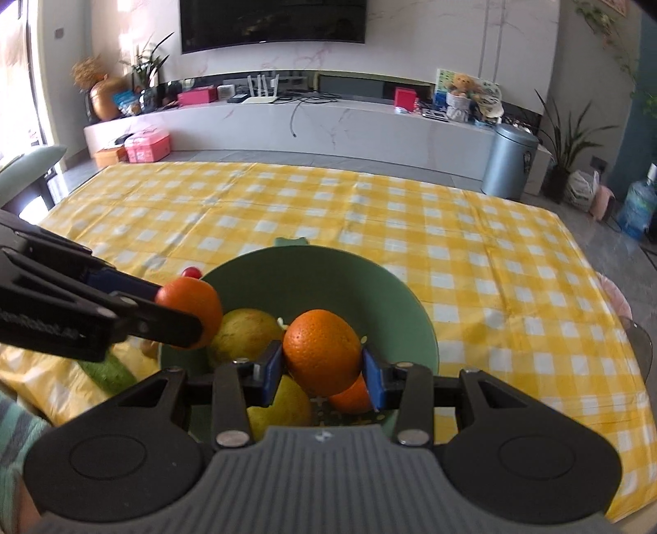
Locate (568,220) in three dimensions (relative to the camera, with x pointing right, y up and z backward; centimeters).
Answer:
(145.6, 33.4, -138.0)

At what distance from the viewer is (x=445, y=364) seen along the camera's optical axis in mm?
278

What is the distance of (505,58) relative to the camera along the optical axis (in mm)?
1263

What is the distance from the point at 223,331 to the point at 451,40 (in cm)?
196.4

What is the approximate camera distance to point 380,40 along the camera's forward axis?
1393 mm

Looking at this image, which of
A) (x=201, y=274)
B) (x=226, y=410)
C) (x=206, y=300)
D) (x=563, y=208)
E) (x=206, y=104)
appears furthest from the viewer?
(x=206, y=104)

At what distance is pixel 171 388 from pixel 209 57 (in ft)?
7.49

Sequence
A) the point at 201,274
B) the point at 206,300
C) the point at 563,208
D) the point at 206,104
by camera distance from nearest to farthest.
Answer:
the point at 206,300 < the point at 201,274 < the point at 563,208 < the point at 206,104

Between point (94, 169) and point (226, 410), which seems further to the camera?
point (94, 169)

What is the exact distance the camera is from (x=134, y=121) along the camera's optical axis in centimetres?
174.4

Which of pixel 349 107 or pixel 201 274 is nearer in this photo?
pixel 201 274

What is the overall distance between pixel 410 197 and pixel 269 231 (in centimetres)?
25.9

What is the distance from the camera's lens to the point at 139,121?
5.708 ft

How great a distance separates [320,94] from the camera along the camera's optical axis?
5.656 feet

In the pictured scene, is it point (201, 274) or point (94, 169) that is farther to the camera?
point (94, 169)

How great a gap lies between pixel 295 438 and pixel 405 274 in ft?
1.12

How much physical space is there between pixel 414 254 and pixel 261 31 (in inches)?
71.68

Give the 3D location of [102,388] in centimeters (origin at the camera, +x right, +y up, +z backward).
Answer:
(-20.4, -10.4, -21.6)

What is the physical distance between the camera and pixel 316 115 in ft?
5.18

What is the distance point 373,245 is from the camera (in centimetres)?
41.6

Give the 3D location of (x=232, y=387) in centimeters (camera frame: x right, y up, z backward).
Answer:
(-2.5, -3.1, -7.9)

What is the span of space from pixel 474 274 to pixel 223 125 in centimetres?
181.5

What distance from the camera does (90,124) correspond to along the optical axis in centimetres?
184.8
